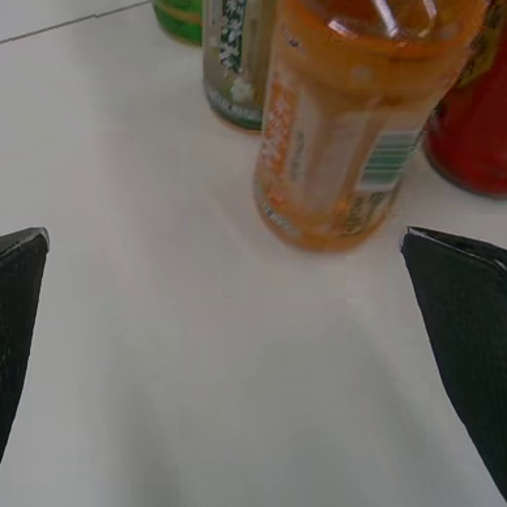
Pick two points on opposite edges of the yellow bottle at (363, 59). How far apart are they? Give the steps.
Real size ≈ 5.8 cm
Edges: (273, 48), (459, 72)
Size in pixels = sqrt((459 - 273)^2 + (72 - 48)^2) = 188 px
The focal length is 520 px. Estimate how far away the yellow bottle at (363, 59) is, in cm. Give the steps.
Depth = focal length * real size / size in pixels = 520 * 5.8 / 188 = 16.0 cm
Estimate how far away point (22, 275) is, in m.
0.09
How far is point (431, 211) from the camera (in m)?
0.25
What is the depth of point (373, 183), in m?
0.19
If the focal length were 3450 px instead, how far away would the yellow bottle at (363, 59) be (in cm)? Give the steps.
Depth = focal length * real size / size in pixels = 3450 * 5.8 / 188 = 106.4 cm
